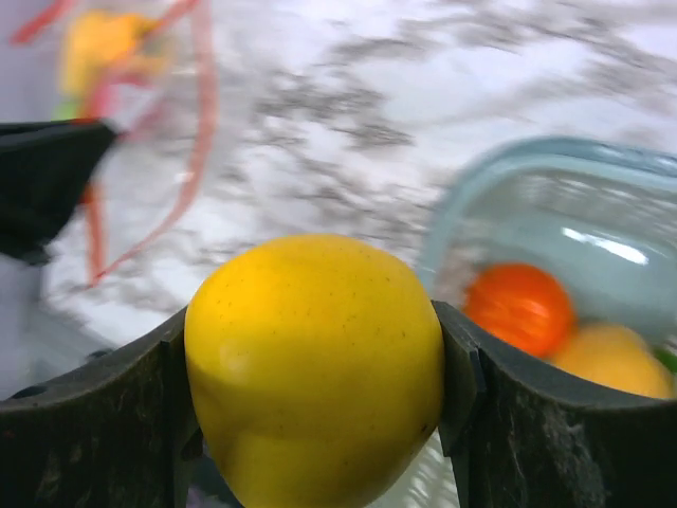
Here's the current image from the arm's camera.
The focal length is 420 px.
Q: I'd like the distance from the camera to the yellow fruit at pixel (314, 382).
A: about 0.089 metres
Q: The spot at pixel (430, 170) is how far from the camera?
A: about 0.413 metres
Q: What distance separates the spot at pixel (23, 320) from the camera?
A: about 0.719 metres
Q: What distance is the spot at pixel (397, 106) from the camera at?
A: about 0.421 metres
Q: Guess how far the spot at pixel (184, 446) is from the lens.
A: about 0.110 metres
